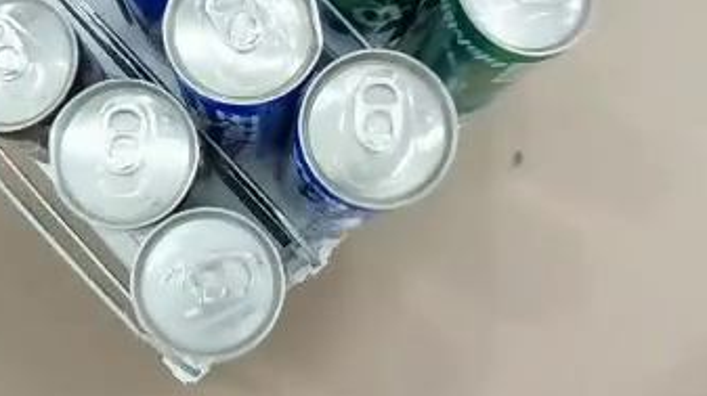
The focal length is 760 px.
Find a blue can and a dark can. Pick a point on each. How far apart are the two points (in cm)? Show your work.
Blue can: at (242, 30), depth ≈ 24.0 cm
Dark can: at (512, 7), depth ≈ 24.0 cm
Offset in the image plane ≈ 9.2 cm
Depth offset = 24.0 - 24.0 = 0.0 cm
Distance = sqrt(offset in the image plane^2 + depth offset^2) = sqrt(9.2^2 + 0.0^2) = 9.2 cm
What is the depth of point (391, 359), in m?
0.37
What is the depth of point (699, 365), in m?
0.37
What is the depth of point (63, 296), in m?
0.38
